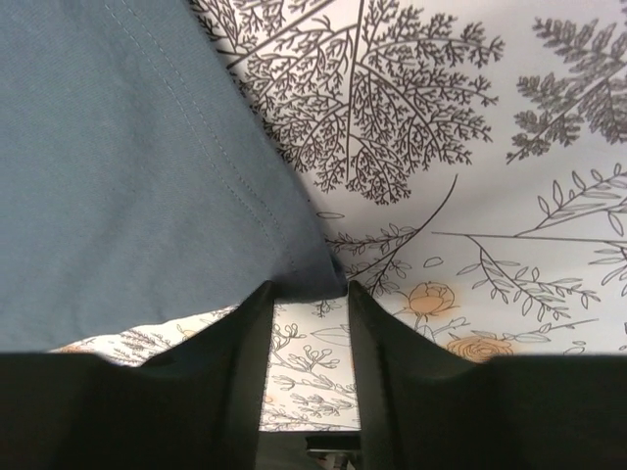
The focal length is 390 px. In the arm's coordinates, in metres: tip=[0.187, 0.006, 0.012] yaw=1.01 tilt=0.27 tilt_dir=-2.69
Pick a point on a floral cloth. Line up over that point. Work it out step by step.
Floral cloth: at (452, 131)
Spot straight below the gripper: (311, 283)
Offset right in the image: about 0.038 m
Offset up in the image: about 0.067 m
Image right, in the arm's axes = (cos(yaw), sin(yaw)) = (cos(1.01), sin(1.01)) = (0.532, 0.847)
Image up, in the arm's axes = (-sin(yaw), cos(yaw)) = (-0.847, 0.532)
Move = offset right * image right + offset up * image up = 0.038 * (0.532, 0.847) + 0.067 * (-0.847, 0.532) = (-0.037, 0.068) m
Goal = tip + move = (0.187, 0.006) + (-0.037, 0.068) = (0.150, 0.074) m
Distance to move = sqrt((-0.037)^2 + 0.068^2) = 0.077 m
Lined up before moving (within 0.02 m)? 0.077 >= 0.02, so no
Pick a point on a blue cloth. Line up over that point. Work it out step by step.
Blue cloth: at (153, 206)
Spot straight below the gripper: (311, 283)
Offset right in the image: about -0.061 m
Offset up in the image: about 0.027 m
Image right, in the arm's axes = (cos(yaw), sin(yaw)) = (cos(1.01), sin(1.01)) = (0.532, 0.847)
Image up, in the arm's axes = (-sin(yaw), cos(yaw)) = (-0.847, 0.532)
Move = offset right * image right + offset up * image up = -0.061 * (0.532, 0.847) + 0.027 * (-0.847, 0.532) = (-0.055, -0.037) m
Goal = tip + move = (0.187, 0.006) + (-0.055, -0.037) = (0.132, -0.031) m
Distance to move = sqrt((-0.055)^2 + (-0.037)^2) = 0.066 m
Lined up before moving (within 0.02 m)? 0.066 >= 0.02, so no
